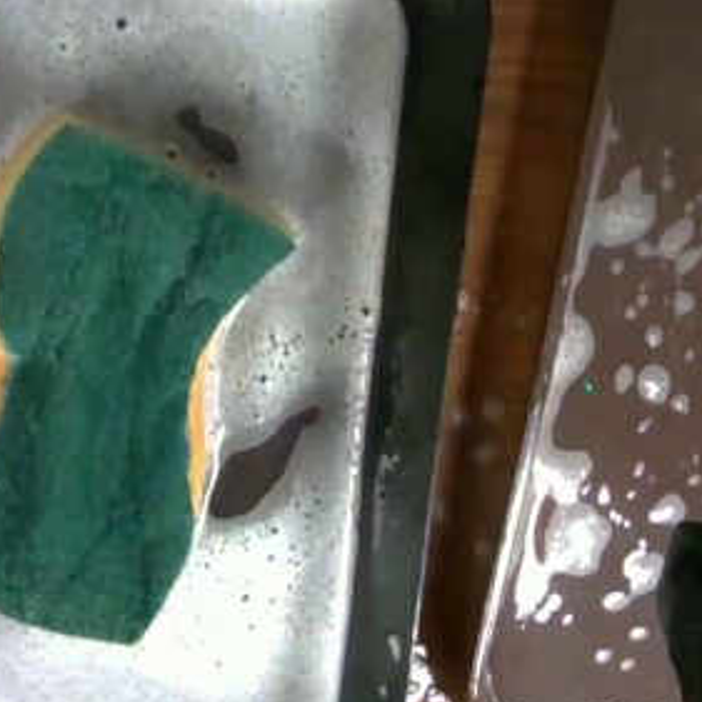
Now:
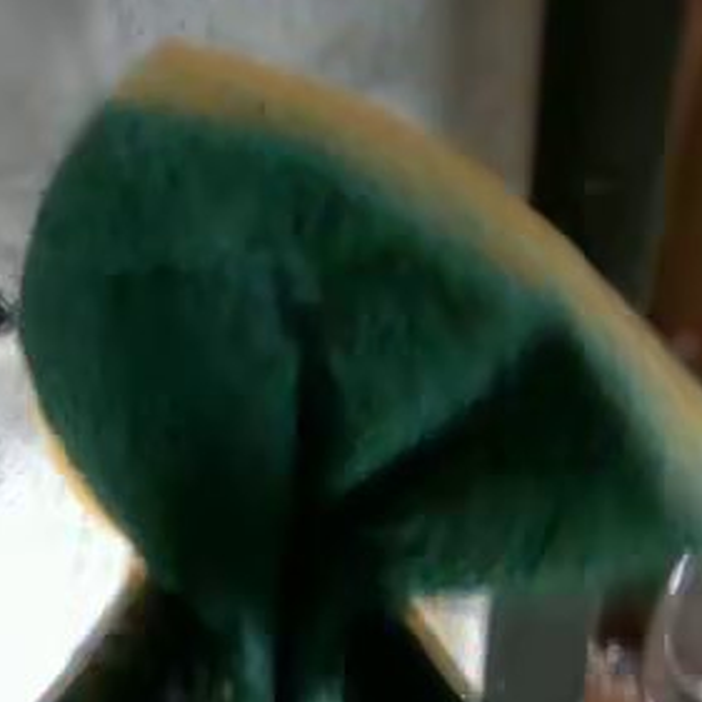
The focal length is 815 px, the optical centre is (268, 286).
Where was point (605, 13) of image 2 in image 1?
[437, 161]
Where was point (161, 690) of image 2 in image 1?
on the gripper
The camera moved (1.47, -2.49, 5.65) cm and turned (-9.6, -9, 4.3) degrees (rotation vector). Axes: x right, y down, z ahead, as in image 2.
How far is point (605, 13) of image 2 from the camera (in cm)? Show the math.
Same point in image 1: (437, 161)
Lens distortion: small
Without the rotation = (437, 161) rotated by (9.6, 9, -4.3) degrees = (571, -12)
Shift in x = 571 - 605 = -34 px
Pixels from centre = 571 - 268 = 303 px
Depth = (focal length * move right - pixels from centre * move ahead) / shift = (815 * 1.47 - 303 * 5.65) / (-34) = (1198.05 - 1711.95) / (-34) = -513.9 / (-34) = 15.1 cm
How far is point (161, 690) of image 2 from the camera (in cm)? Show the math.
Same point in image 1: it moves with the camera, so can't triangulate
Estimated depth ≈ 6.6 cm
